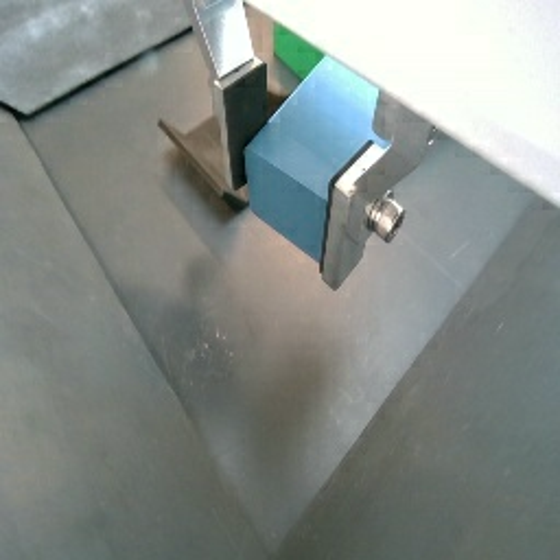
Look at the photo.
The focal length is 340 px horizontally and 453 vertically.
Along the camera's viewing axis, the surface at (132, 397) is twenty-five centimetres out.
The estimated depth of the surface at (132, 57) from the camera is fifty centimetres.
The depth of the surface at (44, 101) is forty-five centimetres.
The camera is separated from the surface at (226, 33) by twelve centimetres.
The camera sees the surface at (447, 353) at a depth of twenty-seven centimetres.
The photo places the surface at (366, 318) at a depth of thirty-one centimetres.
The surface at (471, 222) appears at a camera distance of thirty-six centimetres.
